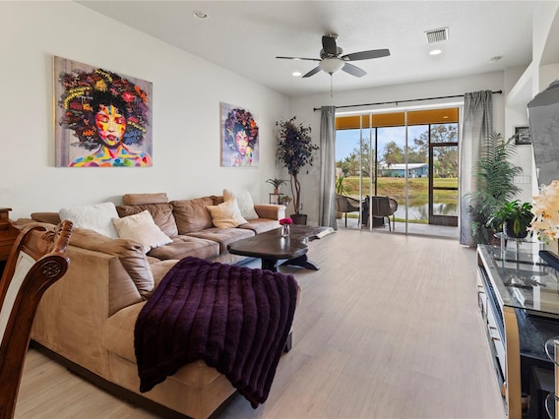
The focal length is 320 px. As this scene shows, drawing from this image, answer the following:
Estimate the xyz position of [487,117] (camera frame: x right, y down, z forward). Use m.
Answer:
(3.47, -1.53, 5.39)

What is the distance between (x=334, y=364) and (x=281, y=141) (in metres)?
5.46

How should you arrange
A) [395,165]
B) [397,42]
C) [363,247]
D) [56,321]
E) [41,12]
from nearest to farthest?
[56,321] → [41,12] → [397,42] → [363,247] → [395,165]

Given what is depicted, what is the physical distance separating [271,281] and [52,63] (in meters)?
2.97

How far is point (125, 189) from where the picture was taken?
3.85m

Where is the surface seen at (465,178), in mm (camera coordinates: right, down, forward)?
(3265, -542, 5662)

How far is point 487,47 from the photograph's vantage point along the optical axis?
14.4ft

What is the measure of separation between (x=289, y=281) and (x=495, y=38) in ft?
14.1

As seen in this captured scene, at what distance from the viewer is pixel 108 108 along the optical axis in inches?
140

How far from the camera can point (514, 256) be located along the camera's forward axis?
99.6 inches

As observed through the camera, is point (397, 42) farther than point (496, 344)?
Yes

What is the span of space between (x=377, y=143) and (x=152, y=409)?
6292 mm

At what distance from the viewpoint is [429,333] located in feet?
8.20

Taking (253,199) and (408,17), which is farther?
(253,199)

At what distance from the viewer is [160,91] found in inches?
166

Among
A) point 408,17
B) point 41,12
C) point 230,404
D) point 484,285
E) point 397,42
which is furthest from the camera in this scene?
point 397,42

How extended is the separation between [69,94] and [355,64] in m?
3.95

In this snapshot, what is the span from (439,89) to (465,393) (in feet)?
18.1

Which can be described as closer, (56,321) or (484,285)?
(56,321)

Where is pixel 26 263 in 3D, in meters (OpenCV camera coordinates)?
(-0.67, 0.14, 0.86)

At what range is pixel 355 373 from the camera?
2018 mm

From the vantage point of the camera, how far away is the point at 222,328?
1561mm

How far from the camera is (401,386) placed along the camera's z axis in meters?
1.89
